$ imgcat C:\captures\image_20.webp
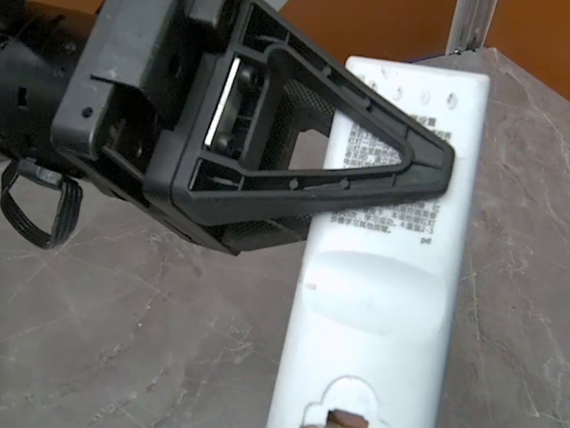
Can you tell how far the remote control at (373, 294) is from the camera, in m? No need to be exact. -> 0.16
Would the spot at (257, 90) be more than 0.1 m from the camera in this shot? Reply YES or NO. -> YES
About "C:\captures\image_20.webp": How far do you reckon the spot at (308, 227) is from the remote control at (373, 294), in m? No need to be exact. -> 0.04
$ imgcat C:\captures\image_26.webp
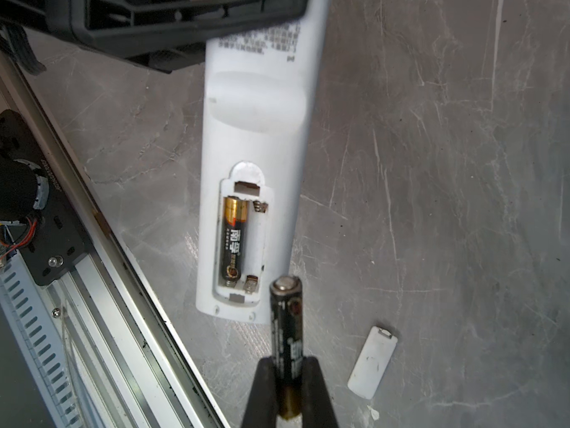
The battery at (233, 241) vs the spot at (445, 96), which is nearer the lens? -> battery at (233, 241)
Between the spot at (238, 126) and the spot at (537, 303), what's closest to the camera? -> spot at (238, 126)
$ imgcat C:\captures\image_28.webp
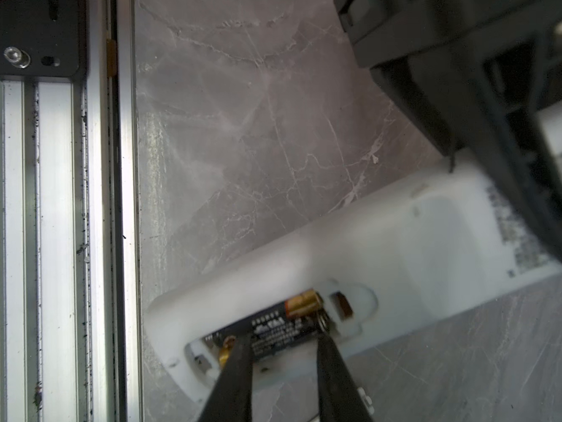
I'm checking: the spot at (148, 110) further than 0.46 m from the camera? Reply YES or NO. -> NO
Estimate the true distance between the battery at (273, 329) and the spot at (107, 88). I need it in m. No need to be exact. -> 0.21
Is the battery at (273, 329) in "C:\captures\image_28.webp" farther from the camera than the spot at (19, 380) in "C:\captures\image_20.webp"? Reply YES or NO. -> NO
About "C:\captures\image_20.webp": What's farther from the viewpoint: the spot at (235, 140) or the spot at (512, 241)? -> spot at (512, 241)
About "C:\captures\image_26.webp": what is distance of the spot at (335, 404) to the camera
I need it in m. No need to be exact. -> 0.26
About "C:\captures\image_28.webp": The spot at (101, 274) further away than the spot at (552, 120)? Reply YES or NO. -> YES
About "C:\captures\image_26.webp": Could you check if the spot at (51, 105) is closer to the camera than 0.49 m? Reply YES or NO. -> YES
